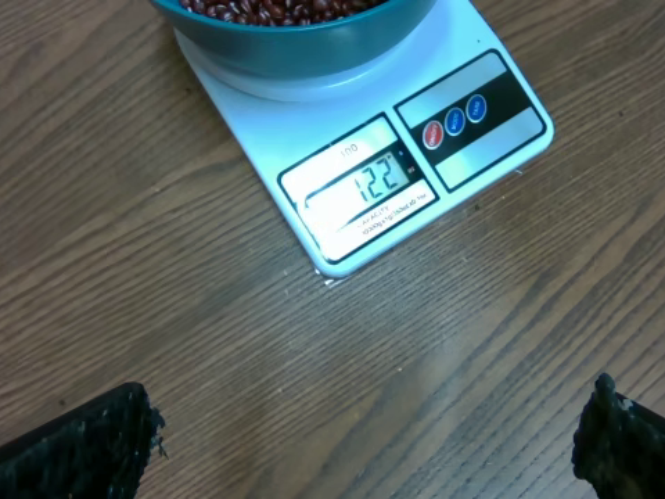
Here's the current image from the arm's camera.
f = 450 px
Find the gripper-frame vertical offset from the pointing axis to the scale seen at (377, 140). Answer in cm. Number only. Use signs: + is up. 2
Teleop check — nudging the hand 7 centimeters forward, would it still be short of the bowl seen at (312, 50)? Yes.
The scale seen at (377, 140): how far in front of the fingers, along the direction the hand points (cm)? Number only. 17
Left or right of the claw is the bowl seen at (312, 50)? left
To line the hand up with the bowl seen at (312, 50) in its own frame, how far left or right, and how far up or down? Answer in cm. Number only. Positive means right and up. [-2, 7]
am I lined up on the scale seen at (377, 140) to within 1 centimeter No.
